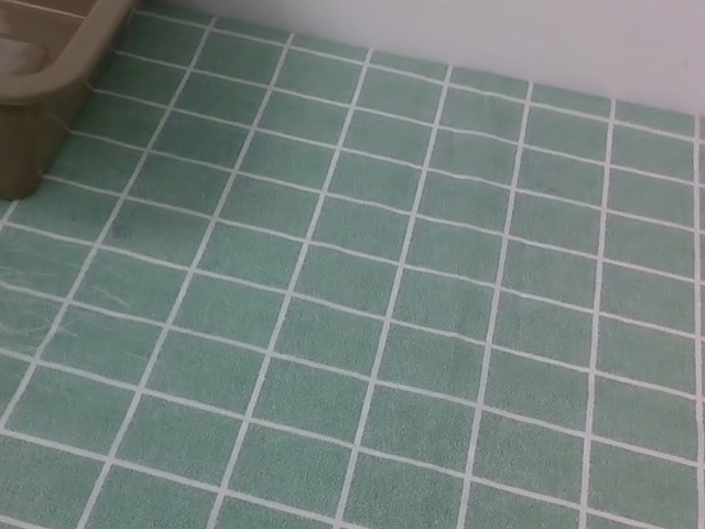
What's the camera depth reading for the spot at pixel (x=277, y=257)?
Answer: 57.4 cm
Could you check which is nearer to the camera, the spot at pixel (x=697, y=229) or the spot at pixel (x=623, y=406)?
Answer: the spot at pixel (x=623, y=406)
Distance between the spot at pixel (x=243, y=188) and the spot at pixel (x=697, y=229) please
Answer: 24.3 cm
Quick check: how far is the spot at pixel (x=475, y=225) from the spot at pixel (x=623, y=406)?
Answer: 12.9 cm
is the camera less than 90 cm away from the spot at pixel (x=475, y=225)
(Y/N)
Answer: Y
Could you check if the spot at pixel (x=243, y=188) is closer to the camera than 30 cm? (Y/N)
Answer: N
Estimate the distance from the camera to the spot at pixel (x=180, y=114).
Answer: 64.6 cm
